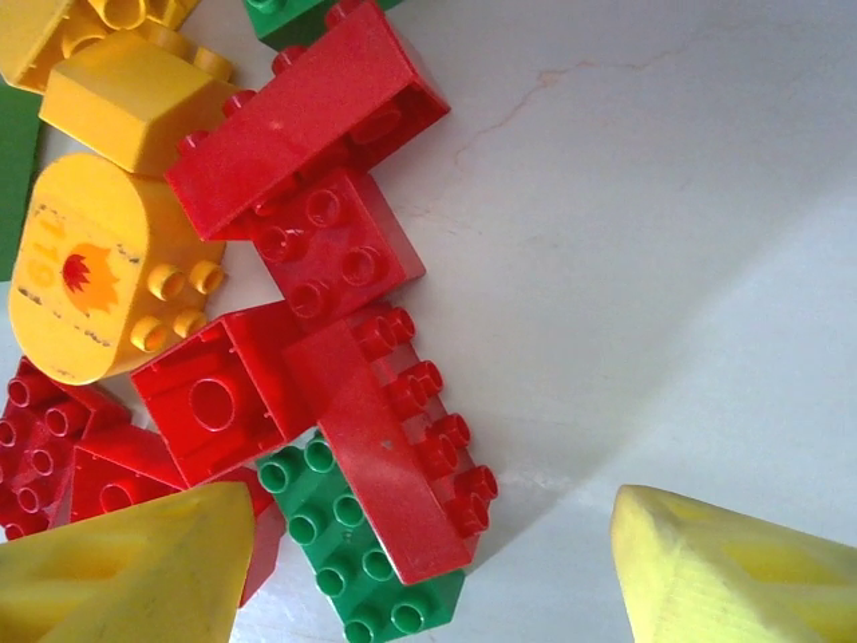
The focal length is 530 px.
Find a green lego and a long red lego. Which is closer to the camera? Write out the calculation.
Green lego: pixel (379, 610), depth: about 14.3 cm
Long red lego: pixel (399, 449), depth: about 11.9 cm
Comparison: 11.9 < 14.3
Closer to the camera: long red lego
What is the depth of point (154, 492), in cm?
15.8
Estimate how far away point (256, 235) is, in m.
0.132
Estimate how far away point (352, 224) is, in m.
0.126
